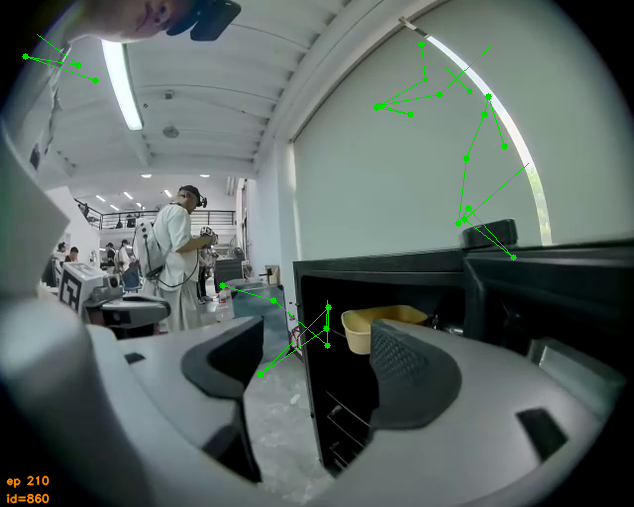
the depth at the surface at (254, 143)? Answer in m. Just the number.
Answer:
1.94
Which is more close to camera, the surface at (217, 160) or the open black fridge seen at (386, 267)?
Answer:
open black fridge seen at (386, 267)
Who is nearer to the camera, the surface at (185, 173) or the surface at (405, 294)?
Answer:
surface at (405, 294)
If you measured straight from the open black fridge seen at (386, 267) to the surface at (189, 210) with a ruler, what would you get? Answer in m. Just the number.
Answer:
1.39
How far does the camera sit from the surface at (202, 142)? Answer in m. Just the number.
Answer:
1.62
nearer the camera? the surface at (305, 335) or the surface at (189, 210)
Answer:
surface at (305, 335)
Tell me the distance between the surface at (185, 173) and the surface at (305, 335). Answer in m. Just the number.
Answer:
3.00
